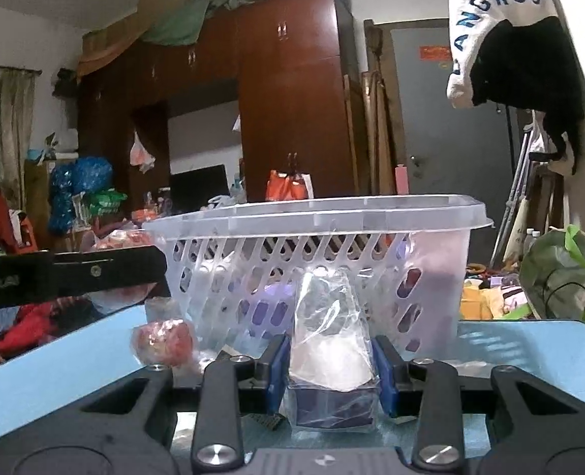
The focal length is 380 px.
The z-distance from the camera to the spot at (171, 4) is 2.69m.
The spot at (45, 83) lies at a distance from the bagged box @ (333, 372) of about 4.36m.
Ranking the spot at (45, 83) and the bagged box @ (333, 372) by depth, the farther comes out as the spot at (45, 83).
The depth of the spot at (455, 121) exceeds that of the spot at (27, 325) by 1.44m.
